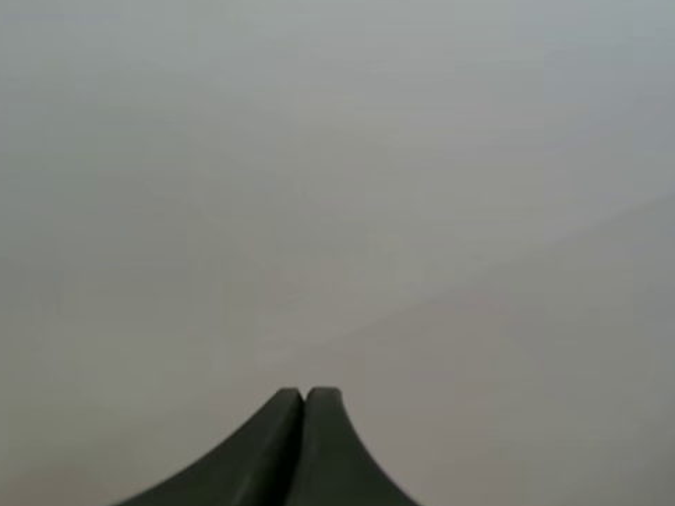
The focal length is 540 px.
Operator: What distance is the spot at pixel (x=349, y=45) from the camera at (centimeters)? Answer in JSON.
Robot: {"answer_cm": 31.1}
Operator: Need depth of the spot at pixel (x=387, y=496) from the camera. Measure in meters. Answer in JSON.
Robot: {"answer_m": 0.067}
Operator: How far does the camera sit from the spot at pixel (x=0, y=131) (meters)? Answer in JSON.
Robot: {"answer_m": 0.335}
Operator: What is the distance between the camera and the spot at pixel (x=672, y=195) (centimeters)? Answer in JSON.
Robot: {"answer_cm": 33.1}
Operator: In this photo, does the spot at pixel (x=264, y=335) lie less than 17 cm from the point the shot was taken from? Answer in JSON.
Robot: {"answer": false}
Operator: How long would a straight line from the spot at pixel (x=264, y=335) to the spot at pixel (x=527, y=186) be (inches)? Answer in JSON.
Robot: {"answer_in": 8.0}
